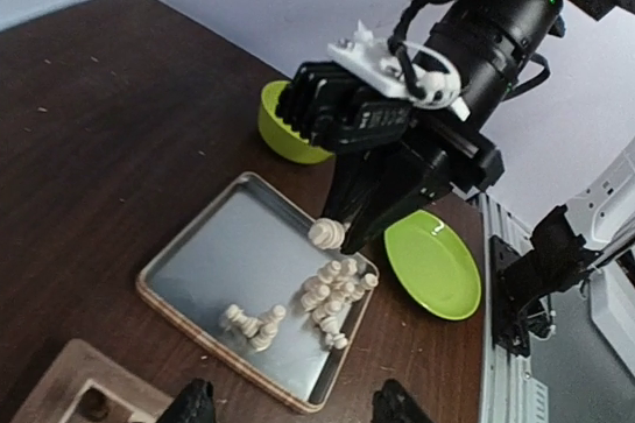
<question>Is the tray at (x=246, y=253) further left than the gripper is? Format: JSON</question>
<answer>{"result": true}</answer>
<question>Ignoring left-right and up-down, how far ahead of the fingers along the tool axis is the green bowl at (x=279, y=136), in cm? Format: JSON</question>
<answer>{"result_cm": 33.6}</answer>
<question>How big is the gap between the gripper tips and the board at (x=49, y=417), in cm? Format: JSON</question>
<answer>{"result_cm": 17.2}</answer>
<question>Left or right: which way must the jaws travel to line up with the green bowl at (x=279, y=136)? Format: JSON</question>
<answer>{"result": "left"}</answer>
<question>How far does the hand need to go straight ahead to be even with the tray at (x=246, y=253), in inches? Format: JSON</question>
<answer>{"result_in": 8.9}</answer>
